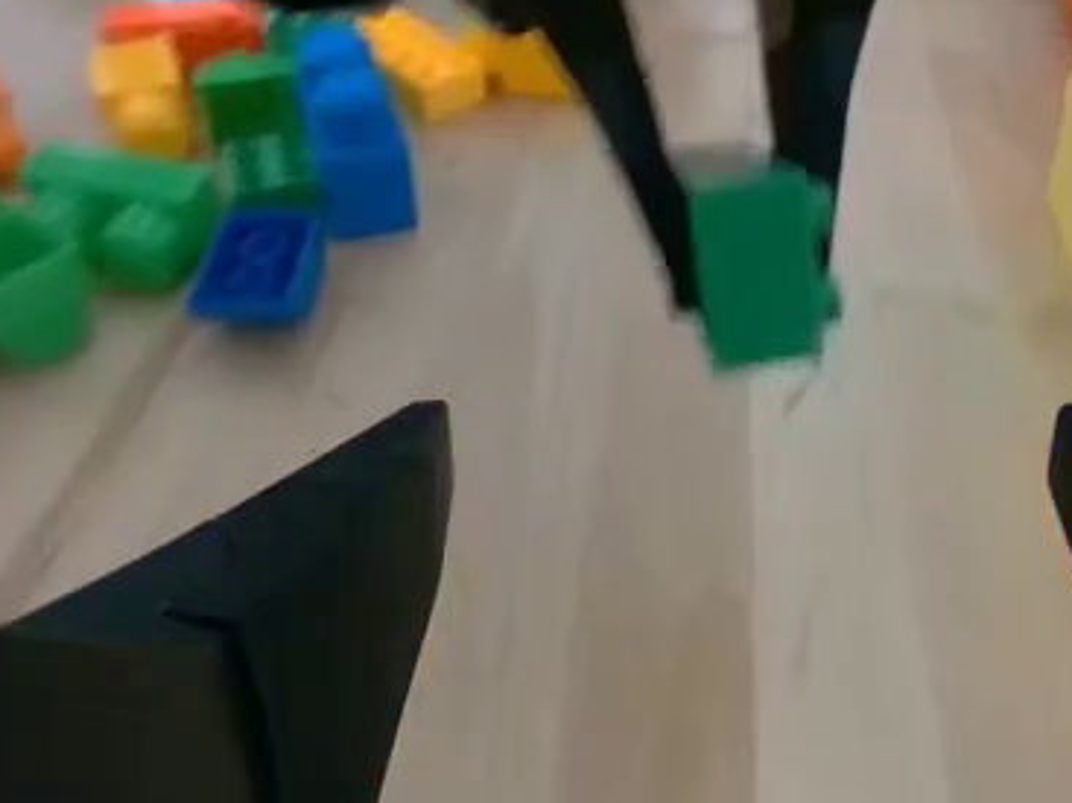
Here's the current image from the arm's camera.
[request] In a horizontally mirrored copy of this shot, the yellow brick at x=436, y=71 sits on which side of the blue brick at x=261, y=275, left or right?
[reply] Left.
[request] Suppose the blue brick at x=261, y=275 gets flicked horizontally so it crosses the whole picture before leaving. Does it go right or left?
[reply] Right.
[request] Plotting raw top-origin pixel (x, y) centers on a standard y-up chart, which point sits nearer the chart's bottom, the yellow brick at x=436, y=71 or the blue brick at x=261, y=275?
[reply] The yellow brick.
